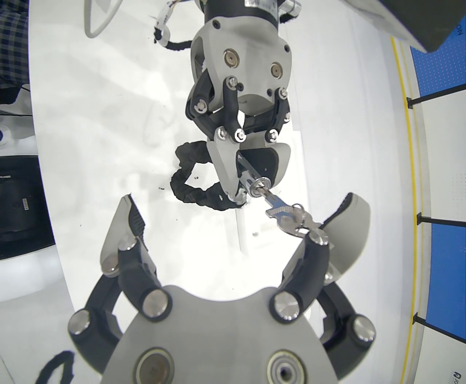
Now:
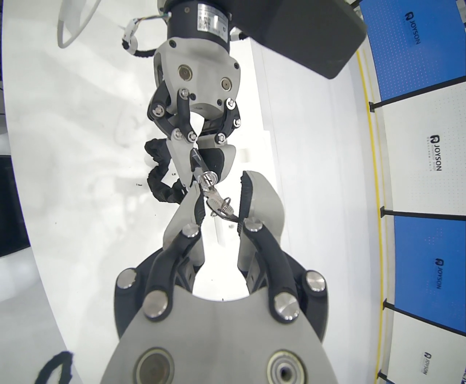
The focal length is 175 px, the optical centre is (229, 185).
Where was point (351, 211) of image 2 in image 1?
[384, 217]
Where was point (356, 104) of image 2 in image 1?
[392, 100]
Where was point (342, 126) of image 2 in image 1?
[376, 124]
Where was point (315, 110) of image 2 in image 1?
[347, 106]
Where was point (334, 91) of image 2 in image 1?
[368, 86]
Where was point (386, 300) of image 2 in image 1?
[416, 314]
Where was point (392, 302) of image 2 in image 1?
[423, 317]
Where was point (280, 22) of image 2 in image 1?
moved
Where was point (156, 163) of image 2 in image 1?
[179, 167]
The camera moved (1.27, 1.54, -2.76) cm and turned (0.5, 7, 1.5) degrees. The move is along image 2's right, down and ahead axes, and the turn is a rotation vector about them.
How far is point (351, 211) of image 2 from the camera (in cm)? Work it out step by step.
In image 1: (384, 217)
Lens distortion: too large to triangulate
Depth ≈ 197.0 cm
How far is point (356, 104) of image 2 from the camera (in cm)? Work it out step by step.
In image 1: (392, 100)
Lens distortion: too large to triangulate
Depth ≈ 216.5 cm
